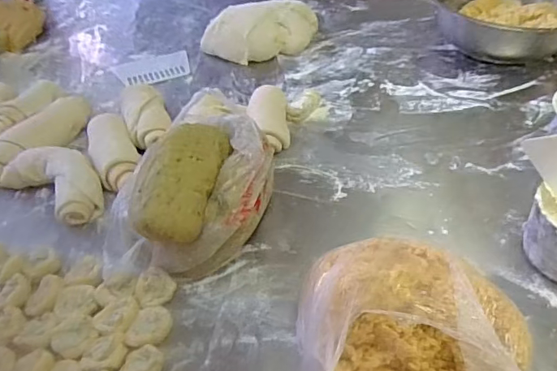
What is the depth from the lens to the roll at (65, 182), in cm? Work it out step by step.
Edges: (13, 159), (104, 210)
Real size parallel to the image plane ≈ 15.9 cm
Size in the image = sqrt((104 - 13)^2 + (210 - 159)^2) = 104 px
Focal length ≈ 450 px
Depth = focal length * real size / size in the image = 450 * 15.9 / 104 = 68.8 cm
